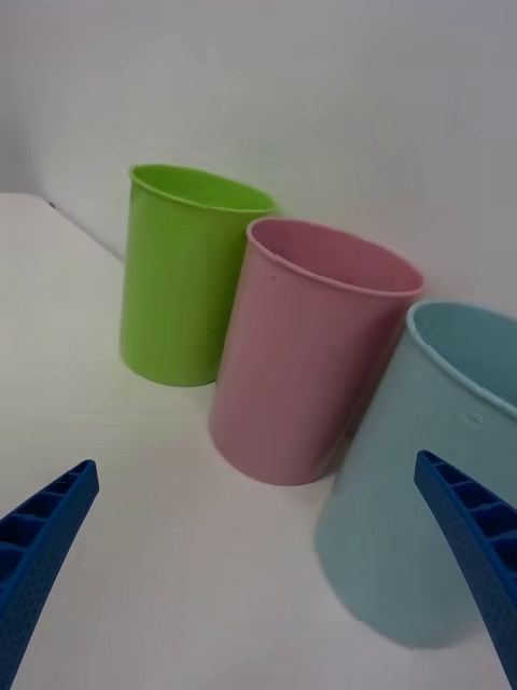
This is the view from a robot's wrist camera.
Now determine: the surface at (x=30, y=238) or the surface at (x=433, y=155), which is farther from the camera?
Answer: surface at (x=30, y=238)
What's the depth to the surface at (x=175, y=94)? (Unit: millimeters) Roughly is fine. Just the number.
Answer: 589
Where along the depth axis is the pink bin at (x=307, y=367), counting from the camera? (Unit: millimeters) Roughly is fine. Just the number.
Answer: 348
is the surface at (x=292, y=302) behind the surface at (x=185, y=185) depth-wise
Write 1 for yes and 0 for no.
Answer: 0
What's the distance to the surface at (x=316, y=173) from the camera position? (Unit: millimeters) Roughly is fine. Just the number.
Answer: 471
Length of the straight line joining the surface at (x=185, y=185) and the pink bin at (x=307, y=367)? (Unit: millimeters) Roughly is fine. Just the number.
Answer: 315
